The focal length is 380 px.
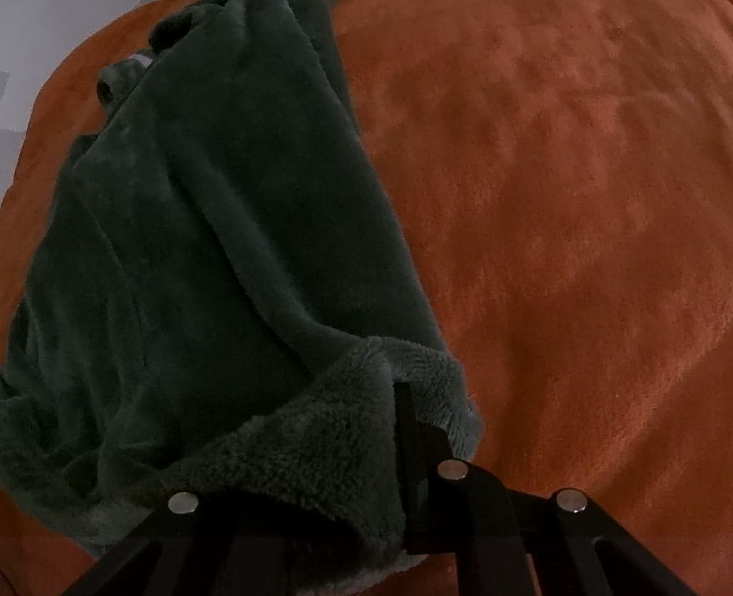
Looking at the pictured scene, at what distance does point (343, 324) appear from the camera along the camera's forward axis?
0.168 m

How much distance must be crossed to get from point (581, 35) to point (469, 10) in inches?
4.11

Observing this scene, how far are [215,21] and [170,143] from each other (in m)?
0.177

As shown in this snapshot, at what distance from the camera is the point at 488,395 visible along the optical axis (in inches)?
5.86

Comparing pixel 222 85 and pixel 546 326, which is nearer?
pixel 546 326

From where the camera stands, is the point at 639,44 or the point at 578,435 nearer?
the point at 578,435

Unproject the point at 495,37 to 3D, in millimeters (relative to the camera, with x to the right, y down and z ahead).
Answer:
(102, -209, 243)

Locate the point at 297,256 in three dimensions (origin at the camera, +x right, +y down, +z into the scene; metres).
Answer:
(-0.034, -0.021, 0.188)

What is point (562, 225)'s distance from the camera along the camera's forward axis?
168 mm

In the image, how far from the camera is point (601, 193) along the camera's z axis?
0.168 m

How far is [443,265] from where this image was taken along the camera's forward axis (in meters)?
0.179

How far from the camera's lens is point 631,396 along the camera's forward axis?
127 mm

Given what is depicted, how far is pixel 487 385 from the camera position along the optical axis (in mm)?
151

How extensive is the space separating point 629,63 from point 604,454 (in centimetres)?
27.6

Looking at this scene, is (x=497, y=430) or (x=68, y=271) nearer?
(x=497, y=430)

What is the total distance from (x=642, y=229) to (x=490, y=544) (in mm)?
169

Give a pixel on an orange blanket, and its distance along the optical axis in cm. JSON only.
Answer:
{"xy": [626, 184], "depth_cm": 16.5}

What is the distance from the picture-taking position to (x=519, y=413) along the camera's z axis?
141mm
